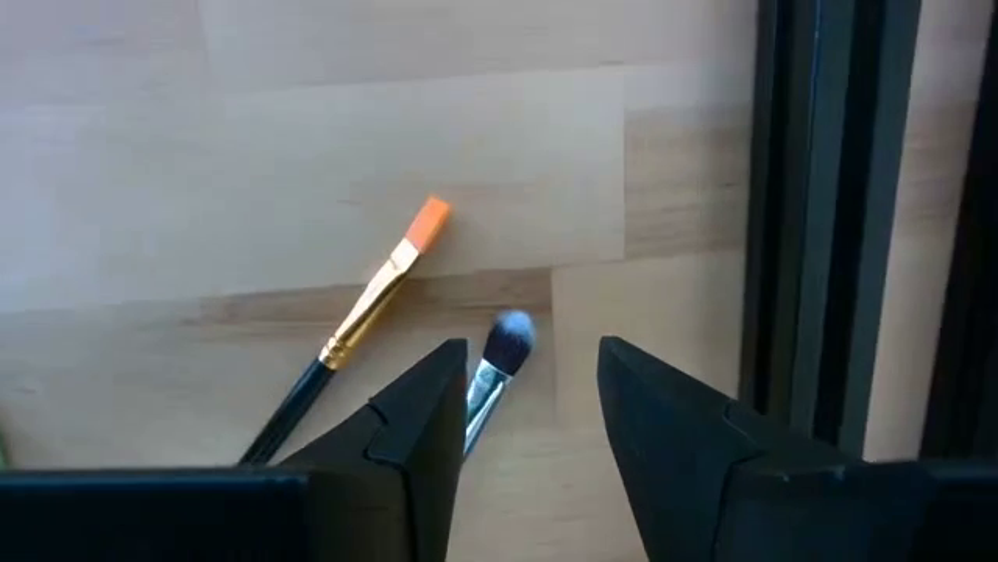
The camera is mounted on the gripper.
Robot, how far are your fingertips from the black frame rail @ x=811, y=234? approx 0.063 meters
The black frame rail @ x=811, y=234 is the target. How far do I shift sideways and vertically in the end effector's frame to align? 0.057 meters to the right; 0.026 meters up
